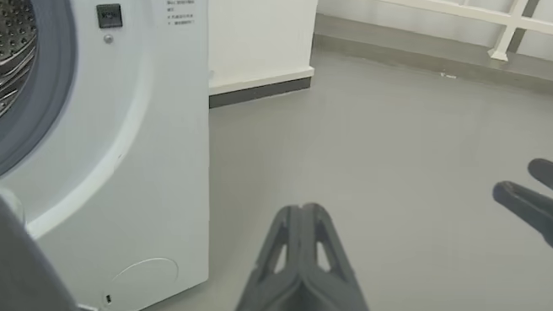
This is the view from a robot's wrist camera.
Operator: Does the surface at (194, 206) fall at a range of less than 28 cm from the camera?
Robot: No
Operator: Depth estimate for the surface at (434, 254), please. Answer in a sentence.
Robot: The distance from the camera to the surface at (434, 254) is 85.0 cm.
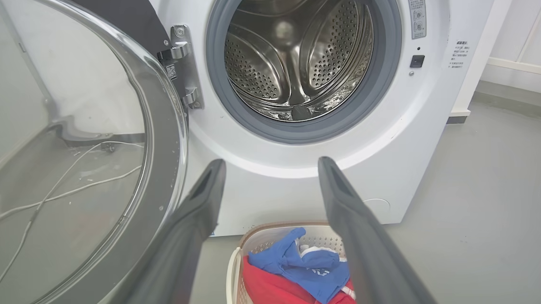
Operator: Does the surface at (533, 74) fall at a range of less than 280 cm from the camera?
Robot: Yes
Operator: Depth estimate for the surface at (492, 89), please. Answer in a sentence.
Robot: The distance from the camera to the surface at (492, 89) is 135.0 cm.
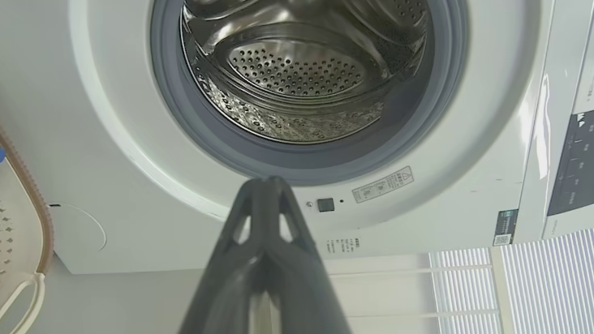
Operator: Does the surface at (467, 181) fall at a range of less than 100 cm from the camera?
Robot: Yes
Operator: Depth estimate for the surface at (417, 317), please. Answer in a sentence.
Robot: The distance from the camera to the surface at (417, 317) is 193.3 cm.
